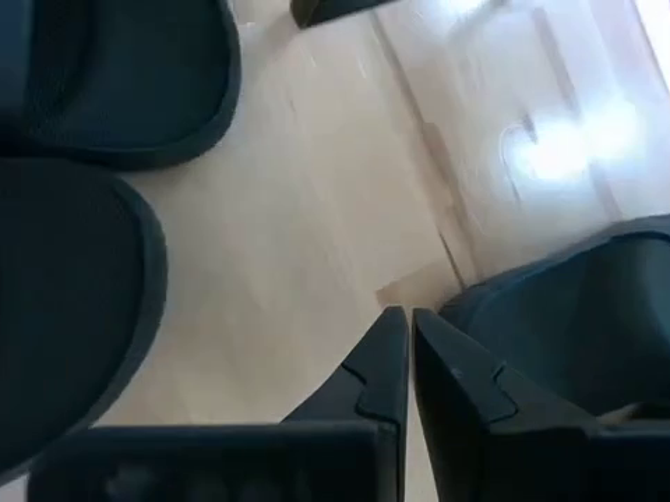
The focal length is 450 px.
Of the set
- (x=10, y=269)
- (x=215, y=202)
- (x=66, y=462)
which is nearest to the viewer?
(x=66, y=462)

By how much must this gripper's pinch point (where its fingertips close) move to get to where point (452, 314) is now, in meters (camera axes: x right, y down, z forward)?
(0.034, 0.010, 0.097)

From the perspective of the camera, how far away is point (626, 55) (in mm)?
293

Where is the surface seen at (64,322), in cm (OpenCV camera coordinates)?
(-8.1, 2.2, 14.5)

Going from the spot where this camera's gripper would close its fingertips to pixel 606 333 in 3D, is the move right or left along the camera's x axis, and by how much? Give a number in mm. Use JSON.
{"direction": "right", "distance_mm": 117}

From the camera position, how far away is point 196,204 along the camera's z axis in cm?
18.3

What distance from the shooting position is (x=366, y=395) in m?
0.07

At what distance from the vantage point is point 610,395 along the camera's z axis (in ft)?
0.71

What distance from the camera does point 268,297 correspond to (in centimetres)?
18.9

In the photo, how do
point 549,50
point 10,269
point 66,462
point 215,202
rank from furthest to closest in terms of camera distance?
point 549,50, point 215,202, point 10,269, point 66,462

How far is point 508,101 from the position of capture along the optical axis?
249 mm

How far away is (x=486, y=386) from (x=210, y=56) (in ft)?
0.50

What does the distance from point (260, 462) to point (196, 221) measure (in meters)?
0.16

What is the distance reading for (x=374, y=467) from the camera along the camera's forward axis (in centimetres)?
3.5

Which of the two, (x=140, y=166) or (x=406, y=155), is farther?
(x=406, y=155)

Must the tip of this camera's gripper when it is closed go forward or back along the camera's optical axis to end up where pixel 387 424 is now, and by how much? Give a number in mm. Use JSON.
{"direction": "back", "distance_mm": 52}

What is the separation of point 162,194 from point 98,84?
42 millimetres

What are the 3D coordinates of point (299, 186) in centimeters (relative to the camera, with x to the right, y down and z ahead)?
(-1.5, -2.8, 19.9)

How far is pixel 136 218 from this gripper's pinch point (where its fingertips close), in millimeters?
100

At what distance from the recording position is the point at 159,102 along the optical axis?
0.16m

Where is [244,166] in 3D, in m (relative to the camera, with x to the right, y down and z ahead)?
(-0.037, -0.035, 0.192)

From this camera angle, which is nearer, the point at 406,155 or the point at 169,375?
the point at 169,375

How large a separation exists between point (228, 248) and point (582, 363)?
0.580 ft

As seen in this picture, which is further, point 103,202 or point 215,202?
point 215,202

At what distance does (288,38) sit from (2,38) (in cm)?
11.2

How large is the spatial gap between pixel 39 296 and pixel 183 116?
0.07 meters

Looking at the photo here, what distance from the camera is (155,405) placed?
6.69 inches
